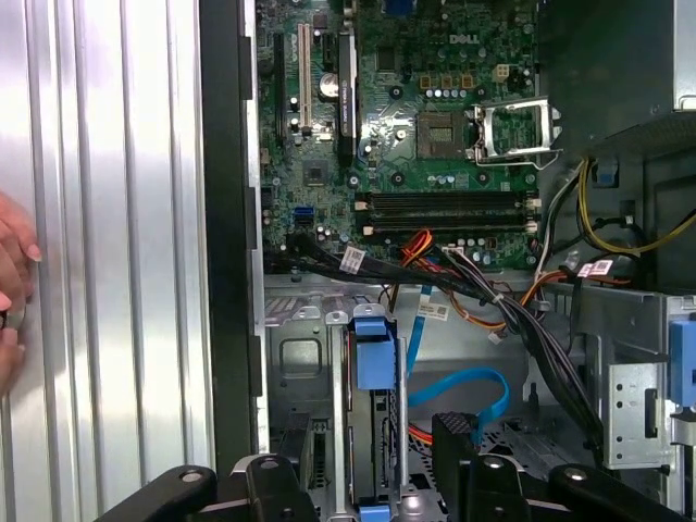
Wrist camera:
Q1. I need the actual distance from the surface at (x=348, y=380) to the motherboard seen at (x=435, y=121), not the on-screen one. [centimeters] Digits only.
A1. 24.3

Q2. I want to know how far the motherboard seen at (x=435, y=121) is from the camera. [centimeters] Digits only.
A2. 37.2

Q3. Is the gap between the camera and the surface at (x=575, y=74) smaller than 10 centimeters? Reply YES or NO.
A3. NO

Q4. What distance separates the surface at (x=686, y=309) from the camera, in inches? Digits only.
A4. 9.5

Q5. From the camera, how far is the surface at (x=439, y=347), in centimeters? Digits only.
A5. 39.9

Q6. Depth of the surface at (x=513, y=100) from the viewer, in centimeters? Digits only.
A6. 36.1

